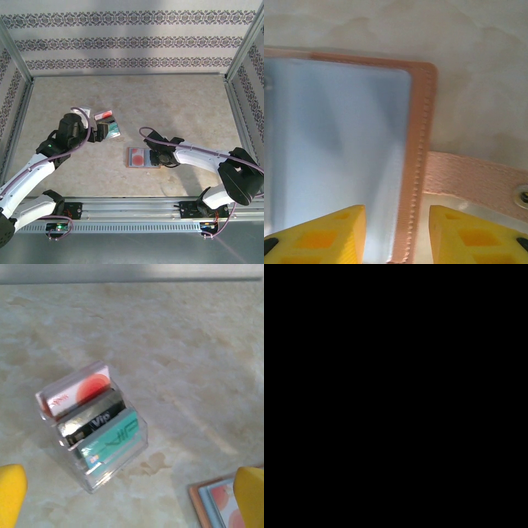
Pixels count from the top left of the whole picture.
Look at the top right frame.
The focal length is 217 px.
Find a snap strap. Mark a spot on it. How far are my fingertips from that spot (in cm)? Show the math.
Where the fingertips would meet: pixel (398, 215), depth ≈ 9.3 cm
Snap strap: pixel (484, 184), depth ≈ 10.4 cm
Forward = object depth - fingertip depth = 10.4 - 9.3 = 1.1 cm
Right of the fingertips ≈ 4.2 cm
Down from the fingertips ≈ -1.1 cm
Total distance = √(forward² + right² + down²) = √(1.1² + 4.2² + (-1.1)²) = 4.5 cm
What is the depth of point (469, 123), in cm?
10.4
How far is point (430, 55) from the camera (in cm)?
10.0
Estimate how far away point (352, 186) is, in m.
0.104
